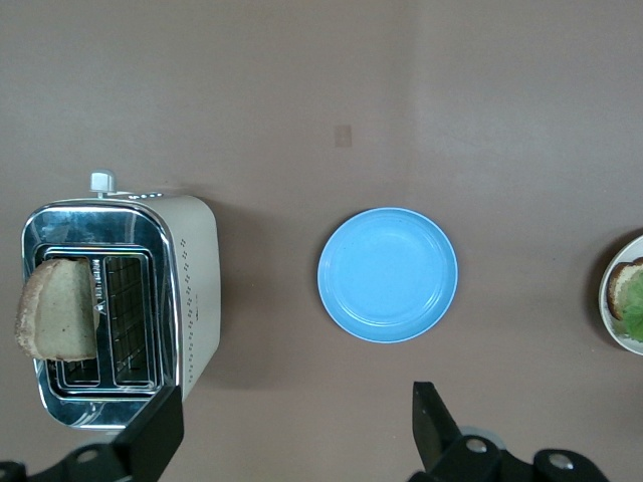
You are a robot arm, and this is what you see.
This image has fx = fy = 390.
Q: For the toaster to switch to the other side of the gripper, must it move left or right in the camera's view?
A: Right
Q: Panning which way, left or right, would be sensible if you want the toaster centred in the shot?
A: Left
